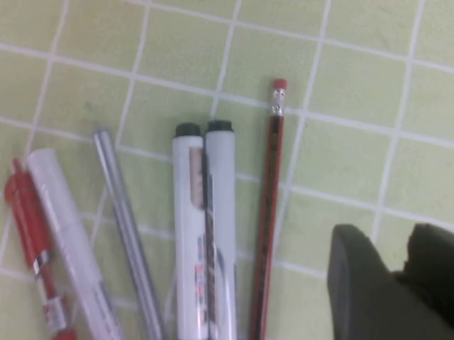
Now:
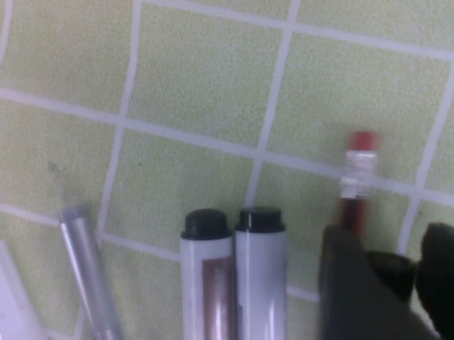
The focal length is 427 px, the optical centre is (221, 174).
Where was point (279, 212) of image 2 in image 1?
[228, 121]
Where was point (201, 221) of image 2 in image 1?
[185, 128]
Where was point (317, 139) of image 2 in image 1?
[249, 85]
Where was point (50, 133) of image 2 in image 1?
[87, 84]
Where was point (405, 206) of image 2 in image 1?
[298, 121]
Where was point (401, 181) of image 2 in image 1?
[296, 107]
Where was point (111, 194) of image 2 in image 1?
[125, 120]
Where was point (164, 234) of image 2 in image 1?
[158, 143]
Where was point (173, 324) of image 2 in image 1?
[163, 199]
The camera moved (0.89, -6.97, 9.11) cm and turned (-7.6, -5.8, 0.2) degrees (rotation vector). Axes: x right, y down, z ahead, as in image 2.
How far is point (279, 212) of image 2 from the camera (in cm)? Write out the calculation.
Same point in image 1: (228, 121)
Lens distortion: small
Without the rotation = (228, 121) rotated by (7.6, 5.8, -0.2) degrees = (272, 61)
Disparity in y = 61 − 212 = -151 px
Pixels from centre = 61 − 174 = -113 px
Depth = (focal length × move down − pixels from centre × move ahead) / disparity = (427 × (-6.97) − (-113) × 9.11) / (-151) = (-2976.19 − (-1029.43)) / (-151) = -1946.76 / (-151) = 12.9 cm
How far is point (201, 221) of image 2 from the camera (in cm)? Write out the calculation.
Same point in image 1: (185, 128)
Lens distortion: small
Without the rotation = (185, 128) rotated by (7.6, 5.8, -0.2) degrees = (228, 70)
Disparity in y = 70 − 221 = -151 px
Pixels from centre = 70 − 174 = -104 px
Depth = (focal length × move down − pixels from centre × move ahead) / disparity = (427 × (-6.97) − (-104) × 9.11) / (-151) = (-2976.19 − (-947.44)) / (-151) = -2028.75 / (-151) = 13.4 cm
